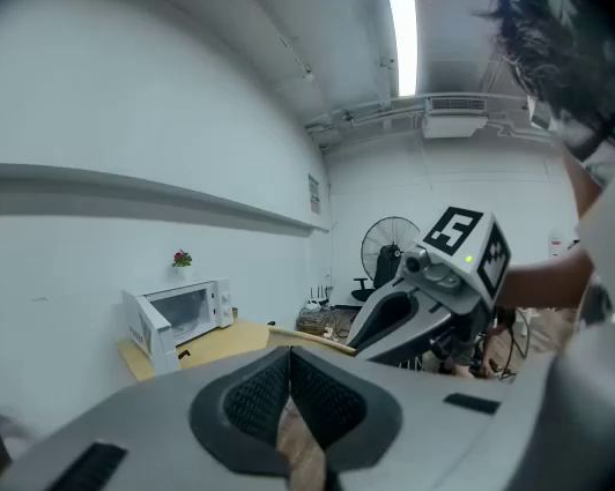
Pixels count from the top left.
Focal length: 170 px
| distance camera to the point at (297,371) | 9.1 cm |
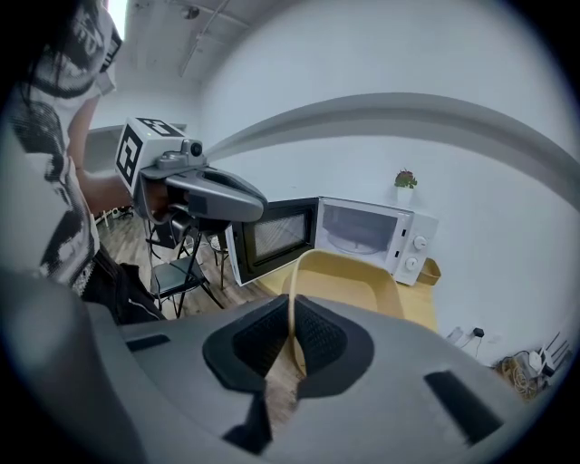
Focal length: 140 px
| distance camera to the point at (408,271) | 36.8 cm |
